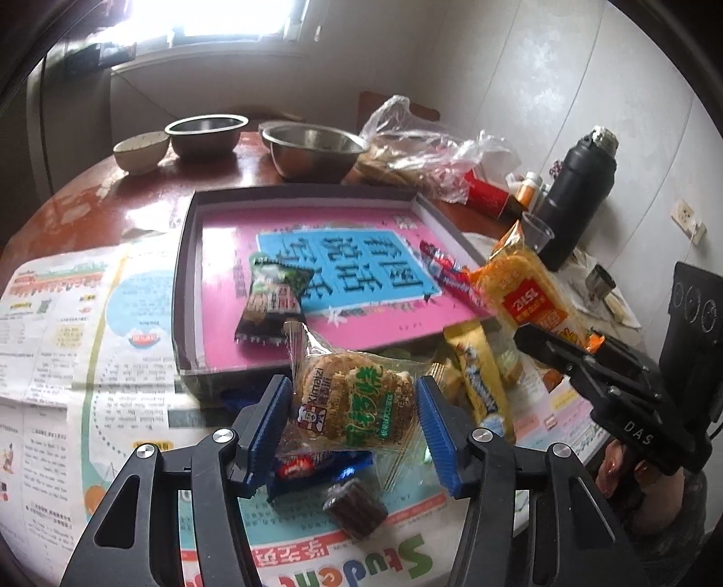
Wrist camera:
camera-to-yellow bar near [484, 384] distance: 0.183 m
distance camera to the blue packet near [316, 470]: 0.135 m
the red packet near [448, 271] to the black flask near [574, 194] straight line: 0.317 m
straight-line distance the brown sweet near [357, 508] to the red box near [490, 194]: 0.565 m
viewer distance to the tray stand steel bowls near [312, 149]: 0.329 m
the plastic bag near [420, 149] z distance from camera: 0.384 m
